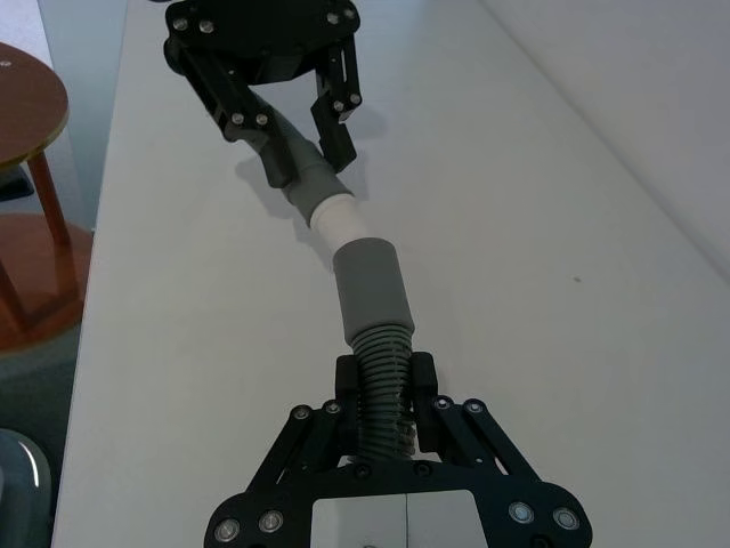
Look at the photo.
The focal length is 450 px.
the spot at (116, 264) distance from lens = 25.3 centimetres
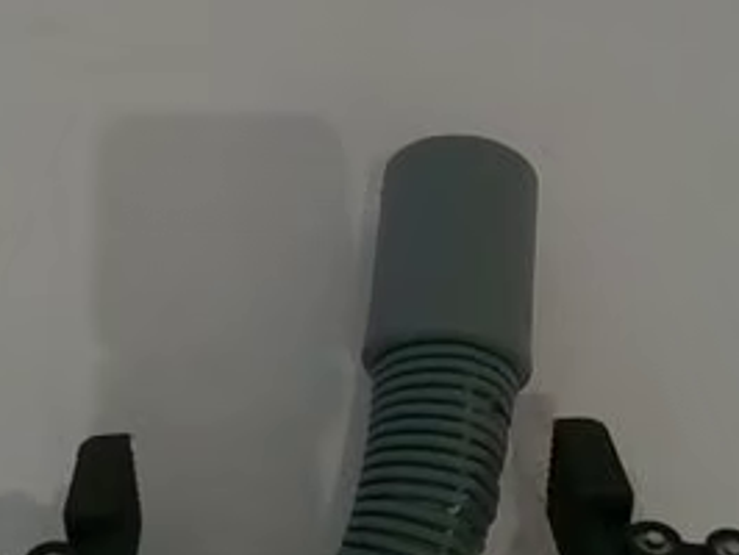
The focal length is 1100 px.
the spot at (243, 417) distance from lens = 18.1 centimetres
